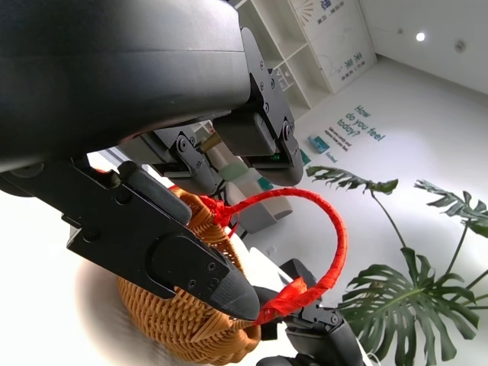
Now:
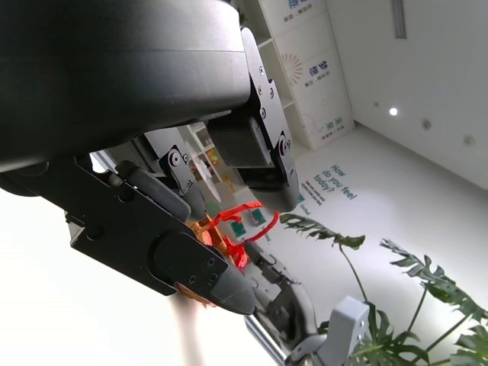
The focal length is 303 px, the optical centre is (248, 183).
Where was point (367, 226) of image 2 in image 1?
[398, 168]
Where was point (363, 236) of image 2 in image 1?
[396, 180]
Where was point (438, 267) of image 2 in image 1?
[479, 202]
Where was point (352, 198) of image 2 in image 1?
[380, 139]
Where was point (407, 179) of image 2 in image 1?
[439, 111]
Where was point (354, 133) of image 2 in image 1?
[376, 67]
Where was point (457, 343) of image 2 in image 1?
out of view
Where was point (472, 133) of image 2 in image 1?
out of view
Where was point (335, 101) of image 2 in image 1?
[353, 34]
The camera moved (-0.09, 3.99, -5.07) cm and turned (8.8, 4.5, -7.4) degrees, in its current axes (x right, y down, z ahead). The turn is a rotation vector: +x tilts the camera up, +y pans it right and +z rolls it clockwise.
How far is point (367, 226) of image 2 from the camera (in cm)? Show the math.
In image 1: (398, 168)
Lens distortion: small
Corrected for the turn = (398, 168) rotated by (-8.8, -4.5, 7.4) degrees = (368, 232)
Shift in y = 232 - 226 = 6 px, too small to triangulate
Depth: about 315.8 cm
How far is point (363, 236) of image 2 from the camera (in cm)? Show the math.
In image 1: (396, 180)
Lens distortion: small
Corrected for the turn = (396, 180) rotated by (-8.8, -4.5, 7.4) degrees = (366, 243)
Shift in y = 243 - 236 = 7 px, too small to triangulate
Depth: about 211.7 cm
